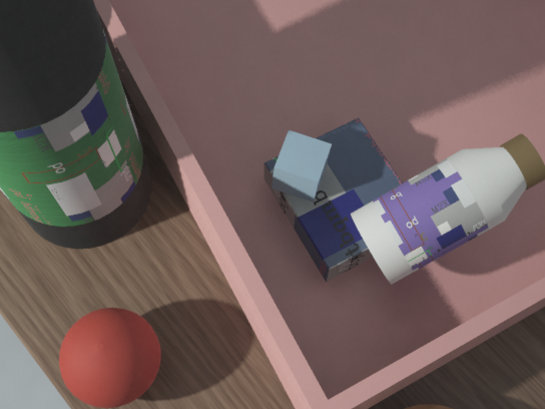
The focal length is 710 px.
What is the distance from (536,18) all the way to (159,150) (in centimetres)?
30.8

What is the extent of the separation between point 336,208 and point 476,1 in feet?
0.74

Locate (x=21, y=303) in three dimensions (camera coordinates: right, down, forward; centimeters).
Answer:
(-15.9, 6.2, 45.8)

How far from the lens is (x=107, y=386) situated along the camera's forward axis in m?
0.39

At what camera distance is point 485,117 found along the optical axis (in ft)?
1.68

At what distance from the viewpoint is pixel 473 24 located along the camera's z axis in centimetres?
54.6

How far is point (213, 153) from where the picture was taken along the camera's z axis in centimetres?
49.9

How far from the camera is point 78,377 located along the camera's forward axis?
15.40 inches

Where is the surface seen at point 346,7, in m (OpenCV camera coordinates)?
(0.057, -0.152, 0.551)

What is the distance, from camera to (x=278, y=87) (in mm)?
521

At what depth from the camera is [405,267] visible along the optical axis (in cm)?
40.2

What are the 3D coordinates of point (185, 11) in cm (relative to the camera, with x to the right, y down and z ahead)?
(-6.6, -14.7, 54.7)

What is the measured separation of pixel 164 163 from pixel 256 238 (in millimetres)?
85

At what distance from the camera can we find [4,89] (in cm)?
30.2

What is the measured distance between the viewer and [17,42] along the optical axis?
28.2 cm

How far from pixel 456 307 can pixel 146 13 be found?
314 millimetres
